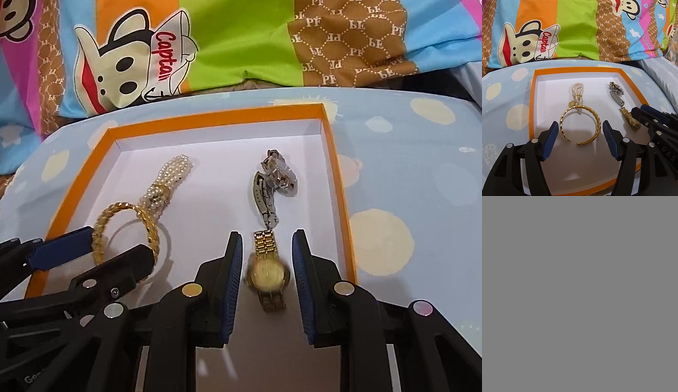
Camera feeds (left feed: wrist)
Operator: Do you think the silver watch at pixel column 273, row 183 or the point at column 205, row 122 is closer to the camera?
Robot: the silver watch at pixel column 273, row 183
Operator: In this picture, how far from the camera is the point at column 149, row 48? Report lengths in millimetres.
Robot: roughly 303 mm
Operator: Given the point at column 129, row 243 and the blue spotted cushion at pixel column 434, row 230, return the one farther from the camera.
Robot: the point at column 129, row 243
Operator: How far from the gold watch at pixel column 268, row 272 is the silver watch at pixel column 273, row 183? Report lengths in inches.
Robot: roughly 2.5 in
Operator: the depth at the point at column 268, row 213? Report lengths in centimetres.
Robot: roughly 16.2 cm
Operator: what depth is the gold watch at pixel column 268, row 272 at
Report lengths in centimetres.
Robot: roughly 13.1 cm
